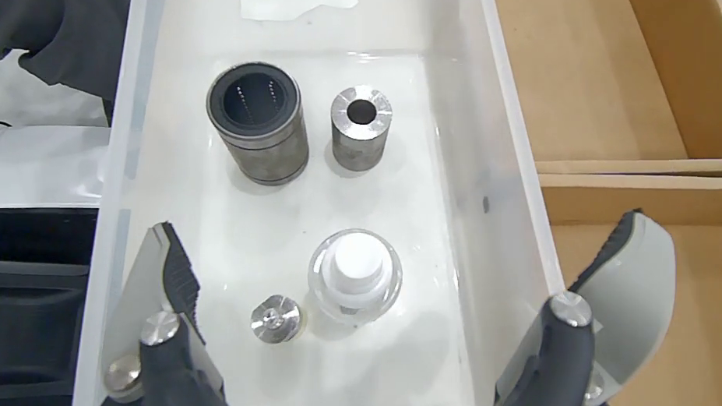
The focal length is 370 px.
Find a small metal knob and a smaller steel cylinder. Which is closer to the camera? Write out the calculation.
Small metal knob: pixel (276, 319), depth ≈ 19.0 cm
Smaller steel cylinder: pixel (361, 128), depth ≈ 23.0 cm
Depths: 19.0 < 23.0
Closer: small metal knob
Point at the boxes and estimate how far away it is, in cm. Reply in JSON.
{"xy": [582, 37], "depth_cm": 33.3}
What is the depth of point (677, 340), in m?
0.252
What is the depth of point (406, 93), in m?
0.301
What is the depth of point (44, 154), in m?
0.492
